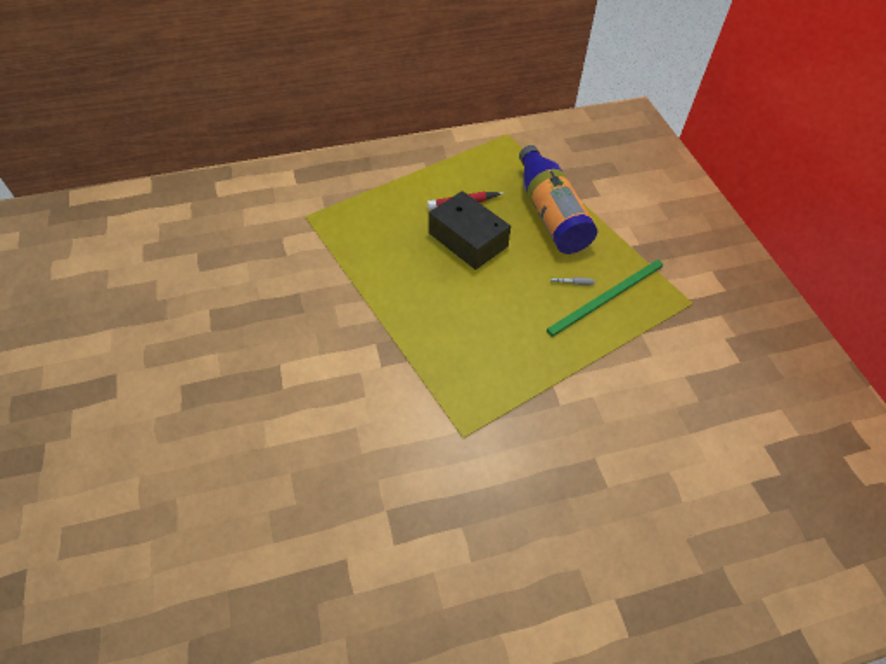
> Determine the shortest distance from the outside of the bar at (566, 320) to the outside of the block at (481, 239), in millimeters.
132 millimeters
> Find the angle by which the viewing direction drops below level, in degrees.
55 deg
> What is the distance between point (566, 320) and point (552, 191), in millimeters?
191 millimeters
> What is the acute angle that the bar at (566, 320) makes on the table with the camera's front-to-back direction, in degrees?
53 deg
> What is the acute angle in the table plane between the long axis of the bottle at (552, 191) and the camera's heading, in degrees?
17 deg
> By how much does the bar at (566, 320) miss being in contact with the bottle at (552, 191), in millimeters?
70 millimeters
